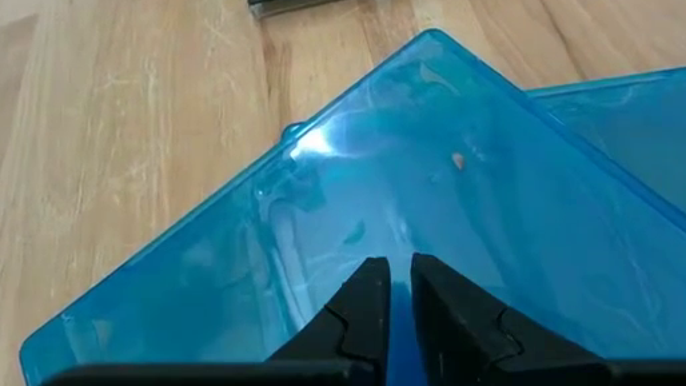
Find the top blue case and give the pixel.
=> 366,199
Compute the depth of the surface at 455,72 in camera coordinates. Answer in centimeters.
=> 13.8
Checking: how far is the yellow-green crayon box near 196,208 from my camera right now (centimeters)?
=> no yellow-green crayon box visible
